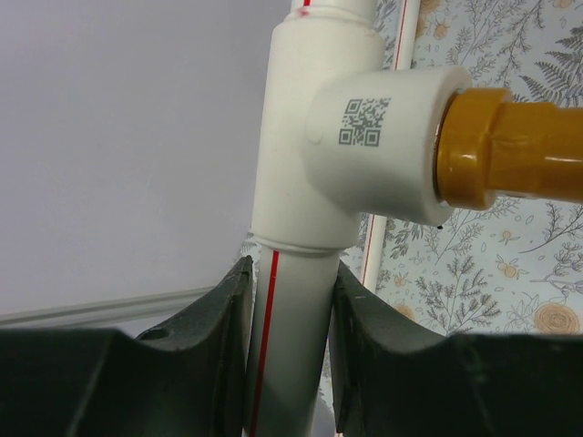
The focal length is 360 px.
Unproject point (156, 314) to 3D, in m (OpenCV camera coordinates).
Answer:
(-0.264, 0.178, 0.667)

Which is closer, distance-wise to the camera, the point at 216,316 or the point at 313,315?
the point at 216,316

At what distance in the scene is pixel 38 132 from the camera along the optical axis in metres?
0.414

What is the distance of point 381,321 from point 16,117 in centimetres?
47.5

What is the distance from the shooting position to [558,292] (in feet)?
1.221

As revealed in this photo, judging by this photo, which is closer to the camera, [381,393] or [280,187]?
[381,393]

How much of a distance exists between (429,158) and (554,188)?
2.5 cm

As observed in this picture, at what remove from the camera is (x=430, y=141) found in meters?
0.080

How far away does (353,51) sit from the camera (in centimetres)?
10.0

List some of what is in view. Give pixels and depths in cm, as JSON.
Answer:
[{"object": "golden-orange faucet", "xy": [510, 159], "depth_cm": 7.4}, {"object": "T-fitting", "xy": [364, 146], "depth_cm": 8.9}]

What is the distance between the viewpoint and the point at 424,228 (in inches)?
18.80

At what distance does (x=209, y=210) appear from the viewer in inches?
25.17

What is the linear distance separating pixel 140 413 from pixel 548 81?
0.478 m

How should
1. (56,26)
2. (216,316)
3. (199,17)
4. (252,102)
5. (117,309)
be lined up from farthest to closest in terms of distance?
(117,309) → (252,102) → (199,17) → (56,26) → (216,316)

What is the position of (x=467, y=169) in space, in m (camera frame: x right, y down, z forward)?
(0.037, -0.011, 0.078)

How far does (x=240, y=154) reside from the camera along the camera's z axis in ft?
2.000

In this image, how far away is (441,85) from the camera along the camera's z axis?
8.1cm

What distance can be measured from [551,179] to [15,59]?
1.568ft
